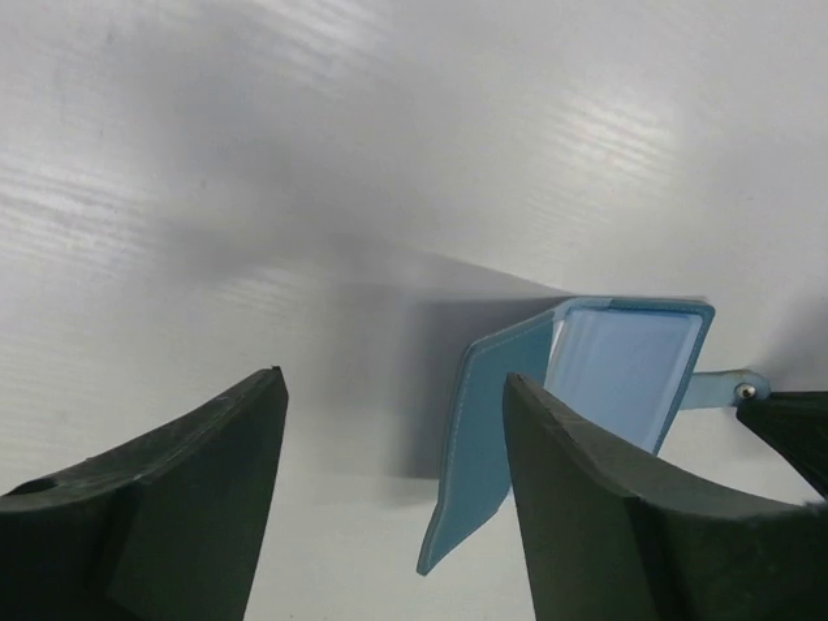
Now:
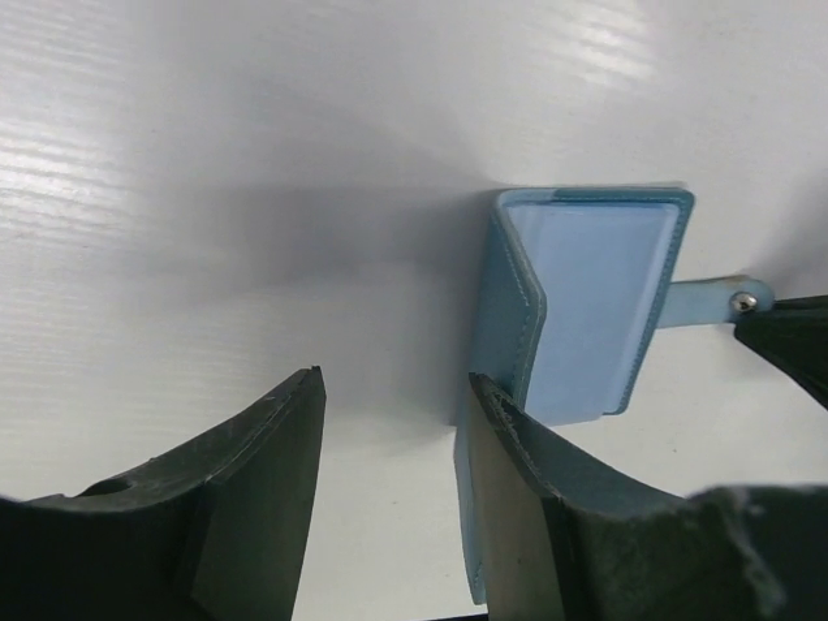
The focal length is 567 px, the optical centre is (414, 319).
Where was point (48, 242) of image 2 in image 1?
[246, 307]
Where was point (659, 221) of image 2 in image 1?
[686, 327]
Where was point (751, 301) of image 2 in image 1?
[752, 390]
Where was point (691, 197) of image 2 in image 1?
[712, 309]
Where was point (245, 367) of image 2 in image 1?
[361, 415]
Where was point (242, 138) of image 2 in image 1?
[401, 242]
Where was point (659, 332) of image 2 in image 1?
[680, 413]
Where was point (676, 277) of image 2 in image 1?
[696, 370]
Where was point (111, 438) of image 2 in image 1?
hidden
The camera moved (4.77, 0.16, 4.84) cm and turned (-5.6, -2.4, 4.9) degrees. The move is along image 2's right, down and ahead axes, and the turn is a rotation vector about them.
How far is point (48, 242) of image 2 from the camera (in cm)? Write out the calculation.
Same point in image 1: (246, 307)
Lens distortion: small
Without the rotation = (246, 307) rotated by (5.6, 2.4, -4.9) degrees = (268, 265)
Shift in x = 268 - 48 = 220 px
Pixels from centre = 268 - 414 = -146 px
Depth = (focal length * move right - pixels from centre * move ahead) / shift = (567 * 4.77 - (-146) * 4.84) / 220 = (2704.59 - (-706.64)) / 220 = 3411.23 / 220 = 15.5 cm
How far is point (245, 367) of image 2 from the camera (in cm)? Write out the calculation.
Same point in image 1: (361, 415)
Lens distortion: small
Without the rotation = (361, 415) rotated by (5.6, 2.4, -4.9) degrees = (391, 362)
Shift in x = 391 - 245 = 146 px
Pixels from centre = 391 - 414 = -23 px
Depth = (focal length * move right - pixels from centre * move ahead) / shift = (567 * 4.77 - (-23) * 4.84) / 146 = (2704.59 - (-111.32)) / 146 = 2815.91 / 146 = 19.3 cm
